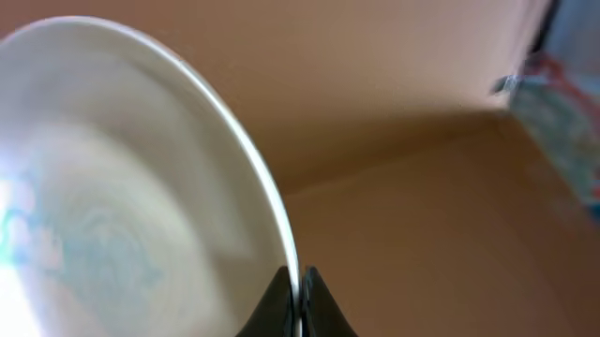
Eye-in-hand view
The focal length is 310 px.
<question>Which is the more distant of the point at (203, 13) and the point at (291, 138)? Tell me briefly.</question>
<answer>The point at (291, 138) is more distant.</answer>
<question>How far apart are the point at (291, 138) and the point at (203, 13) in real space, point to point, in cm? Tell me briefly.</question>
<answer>About 32.1 centimeters.</answer>
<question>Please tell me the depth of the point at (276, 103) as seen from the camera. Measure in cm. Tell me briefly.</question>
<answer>Somewhere near 57.6 centimeters.</answer>
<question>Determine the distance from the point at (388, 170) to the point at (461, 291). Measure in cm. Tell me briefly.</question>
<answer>Close to 32.3 centimeters.</answer>
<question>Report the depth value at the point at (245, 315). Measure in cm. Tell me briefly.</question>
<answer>Depth: 10.8 centimeters.</answer>
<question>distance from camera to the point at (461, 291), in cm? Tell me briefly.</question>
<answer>Maybe 63.8 centimeters.</answer>
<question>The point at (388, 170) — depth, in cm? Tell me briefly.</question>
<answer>80.7 centimeters or so.</answer>
